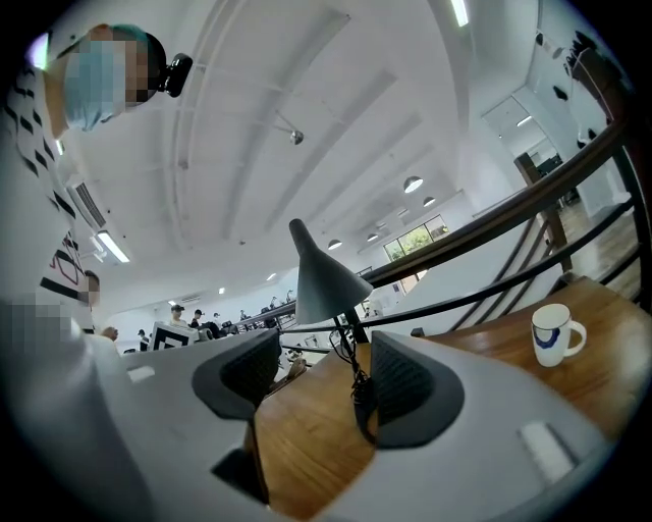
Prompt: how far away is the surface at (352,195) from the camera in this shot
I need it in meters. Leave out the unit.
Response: 5.377

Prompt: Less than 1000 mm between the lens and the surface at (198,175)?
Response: no

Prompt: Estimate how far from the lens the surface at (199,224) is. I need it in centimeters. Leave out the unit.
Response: 365.1

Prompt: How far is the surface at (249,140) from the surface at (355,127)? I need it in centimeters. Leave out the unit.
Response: 235.1

